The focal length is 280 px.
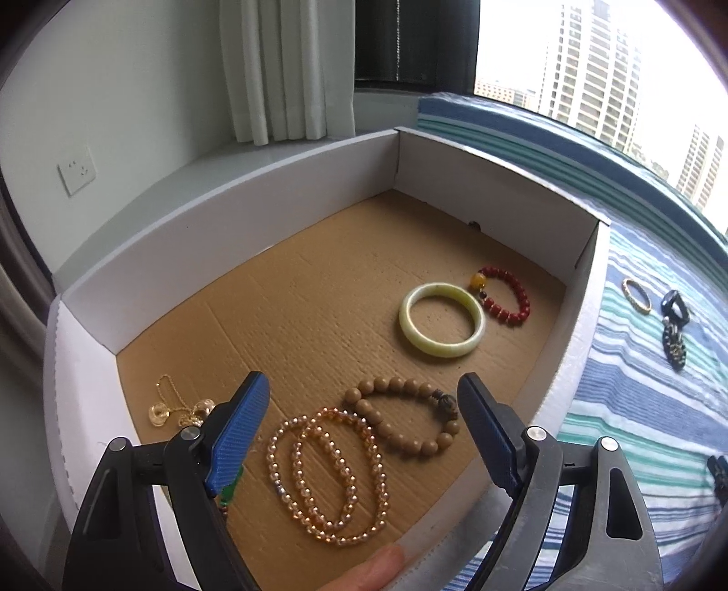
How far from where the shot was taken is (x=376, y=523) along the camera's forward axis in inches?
5.39

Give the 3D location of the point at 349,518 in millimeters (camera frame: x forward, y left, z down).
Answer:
(139, 8, 139)

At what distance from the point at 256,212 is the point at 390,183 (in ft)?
0.708

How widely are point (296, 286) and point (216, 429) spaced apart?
0.686ft

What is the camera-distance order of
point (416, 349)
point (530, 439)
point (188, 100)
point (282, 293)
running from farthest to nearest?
point (188, 100)
point (282, 293)
point (416, 349)
point (530, 439)

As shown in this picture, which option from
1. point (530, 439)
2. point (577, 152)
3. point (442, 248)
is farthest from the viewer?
point (577, 152)

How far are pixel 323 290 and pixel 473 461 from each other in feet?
0.652

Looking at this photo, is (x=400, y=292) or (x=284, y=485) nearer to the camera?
(x=284, y=485)

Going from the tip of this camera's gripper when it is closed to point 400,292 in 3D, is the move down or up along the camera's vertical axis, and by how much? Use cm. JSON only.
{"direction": "up", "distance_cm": 4.3}

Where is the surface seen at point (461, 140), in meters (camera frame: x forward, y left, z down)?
(0.558, -0.238, -0.383)

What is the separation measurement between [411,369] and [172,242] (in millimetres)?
244

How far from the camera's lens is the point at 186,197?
0.448 m

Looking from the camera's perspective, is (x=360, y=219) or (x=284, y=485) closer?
(x=284, y=485)

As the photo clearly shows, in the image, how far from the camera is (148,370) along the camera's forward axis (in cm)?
20.5

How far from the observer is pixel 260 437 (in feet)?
0.578

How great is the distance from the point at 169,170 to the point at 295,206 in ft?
1.798

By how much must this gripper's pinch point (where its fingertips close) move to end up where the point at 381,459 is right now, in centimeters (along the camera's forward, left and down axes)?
(3.8, -1.4, 7.2)

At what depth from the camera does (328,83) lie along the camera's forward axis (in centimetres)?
50.6

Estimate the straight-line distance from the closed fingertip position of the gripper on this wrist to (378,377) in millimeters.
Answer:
80

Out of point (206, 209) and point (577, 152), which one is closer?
point (206, 209)

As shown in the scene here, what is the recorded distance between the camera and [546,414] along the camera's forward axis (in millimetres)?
95

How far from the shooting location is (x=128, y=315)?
21.0cm

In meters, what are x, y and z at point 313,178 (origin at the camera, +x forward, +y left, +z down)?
(0.302, 0.056, -0.142)

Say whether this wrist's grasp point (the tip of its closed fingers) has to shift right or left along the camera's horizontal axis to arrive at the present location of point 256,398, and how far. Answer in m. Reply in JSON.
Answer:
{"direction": "left", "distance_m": 0.040}

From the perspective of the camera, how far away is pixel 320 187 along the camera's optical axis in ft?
1.036

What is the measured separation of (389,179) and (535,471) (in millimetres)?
406

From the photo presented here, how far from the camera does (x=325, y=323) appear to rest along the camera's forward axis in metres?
0.244
